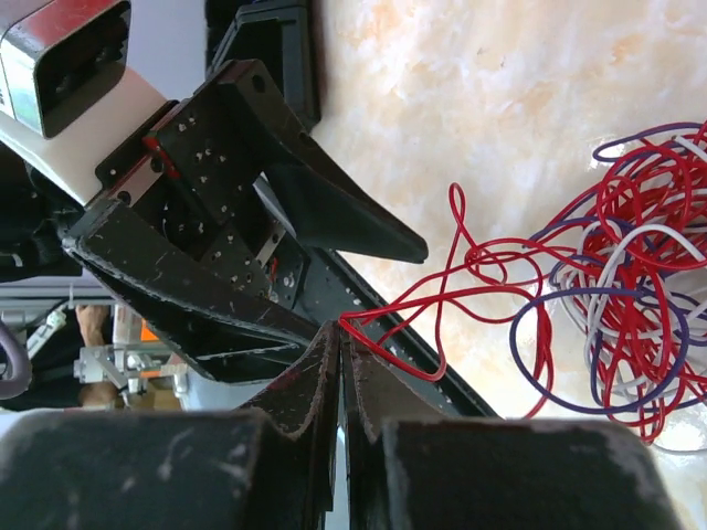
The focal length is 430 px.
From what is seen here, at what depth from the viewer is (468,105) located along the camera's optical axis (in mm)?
290

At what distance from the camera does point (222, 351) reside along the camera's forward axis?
187 millimetres

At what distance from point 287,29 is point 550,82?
11.90 inches

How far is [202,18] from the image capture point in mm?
656

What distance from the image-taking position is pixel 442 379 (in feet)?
1.014

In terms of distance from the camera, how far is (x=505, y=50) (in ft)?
0.867

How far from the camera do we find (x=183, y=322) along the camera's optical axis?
179 mm

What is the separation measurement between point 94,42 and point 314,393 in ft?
0.444

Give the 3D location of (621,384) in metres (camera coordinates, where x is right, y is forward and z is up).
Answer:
(0.120, 0.191, -0.052)

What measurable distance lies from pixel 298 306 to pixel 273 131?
0.315 m

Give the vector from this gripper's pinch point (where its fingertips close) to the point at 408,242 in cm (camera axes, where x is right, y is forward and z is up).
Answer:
(3.0, 5.9, 3.3)

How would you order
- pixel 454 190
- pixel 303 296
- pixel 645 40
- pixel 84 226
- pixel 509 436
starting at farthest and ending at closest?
pixel 303 296 → pixel 454 190 → pixel 645 40 → pixel 84 226 → pixel 509 436

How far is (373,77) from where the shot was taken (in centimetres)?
38.1

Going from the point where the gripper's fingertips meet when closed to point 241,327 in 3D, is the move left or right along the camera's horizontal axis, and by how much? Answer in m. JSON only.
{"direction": "left", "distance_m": 0.041}

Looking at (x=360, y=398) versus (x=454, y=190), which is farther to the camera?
(x=454, y=190)

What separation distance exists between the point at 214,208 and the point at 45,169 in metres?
0.062

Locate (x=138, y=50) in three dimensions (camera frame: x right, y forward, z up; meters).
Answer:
(-0.321, 0.639, 0.326)

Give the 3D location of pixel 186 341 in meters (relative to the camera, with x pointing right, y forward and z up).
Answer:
(-0.071, 0.182, -0.031)

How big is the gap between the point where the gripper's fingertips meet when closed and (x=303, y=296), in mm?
338

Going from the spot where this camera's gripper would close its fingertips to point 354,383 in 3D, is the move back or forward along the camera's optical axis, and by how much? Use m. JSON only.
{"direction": "back", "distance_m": 0.060}

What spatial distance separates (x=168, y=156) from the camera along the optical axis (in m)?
0.170

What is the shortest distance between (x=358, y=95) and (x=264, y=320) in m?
0.300

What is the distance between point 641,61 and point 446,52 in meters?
0.139

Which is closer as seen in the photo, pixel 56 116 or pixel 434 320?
pixel 56 116

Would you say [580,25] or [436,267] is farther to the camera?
[436,267]

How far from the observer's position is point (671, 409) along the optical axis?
0.181m

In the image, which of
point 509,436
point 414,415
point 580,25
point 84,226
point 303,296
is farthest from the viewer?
point 303,296
